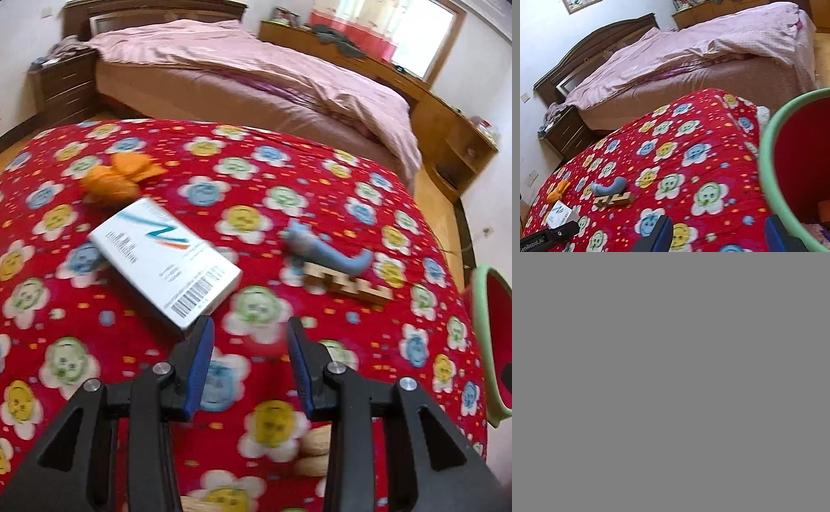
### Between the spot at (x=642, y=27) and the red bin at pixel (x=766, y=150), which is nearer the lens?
the red bin at pixel (x=766, y=150)

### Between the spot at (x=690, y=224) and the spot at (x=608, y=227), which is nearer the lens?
the spot at (x=690, y=224)

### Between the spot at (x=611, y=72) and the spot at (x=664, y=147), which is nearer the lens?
the spot at (x=664, y=147)

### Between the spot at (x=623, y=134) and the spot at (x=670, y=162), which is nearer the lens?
the spot at (x=670, y=162)

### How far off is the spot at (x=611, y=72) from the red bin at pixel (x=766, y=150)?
roughly 1.952 m

